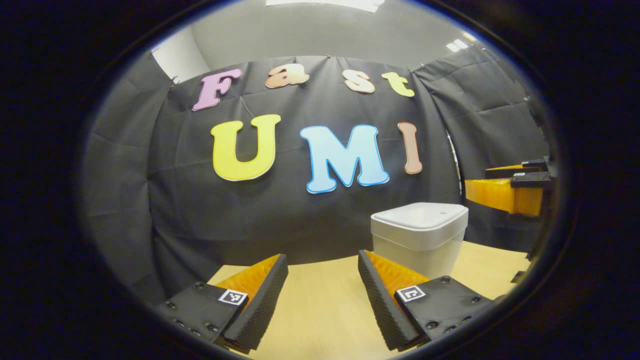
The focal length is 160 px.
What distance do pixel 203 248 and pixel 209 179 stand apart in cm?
40.2

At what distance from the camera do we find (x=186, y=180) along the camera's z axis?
59.9 cm

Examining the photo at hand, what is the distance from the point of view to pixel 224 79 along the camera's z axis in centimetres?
65.2

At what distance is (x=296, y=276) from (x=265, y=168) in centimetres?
54.5

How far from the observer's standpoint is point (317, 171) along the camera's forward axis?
2.272 feet

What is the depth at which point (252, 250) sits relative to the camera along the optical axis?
0.643 meters

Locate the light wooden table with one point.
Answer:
[320,310]

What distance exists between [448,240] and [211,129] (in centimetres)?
100.5

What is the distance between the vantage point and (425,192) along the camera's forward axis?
2.623 feet

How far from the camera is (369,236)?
73.0 centimetres

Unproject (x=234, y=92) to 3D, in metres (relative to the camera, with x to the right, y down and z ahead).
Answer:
(-0.462, -0.586, 0.663)

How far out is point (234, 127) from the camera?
2.149 ft

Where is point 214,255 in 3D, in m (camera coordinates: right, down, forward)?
(-0.515, 0.399, 0.608)

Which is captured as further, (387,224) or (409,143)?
(409,143)

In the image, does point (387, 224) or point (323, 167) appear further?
point (323, 167)

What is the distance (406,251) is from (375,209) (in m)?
0.471

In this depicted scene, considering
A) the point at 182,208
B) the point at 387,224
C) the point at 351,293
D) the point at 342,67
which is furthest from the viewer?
the point at 342,67

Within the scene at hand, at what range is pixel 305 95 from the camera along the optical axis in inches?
28.50
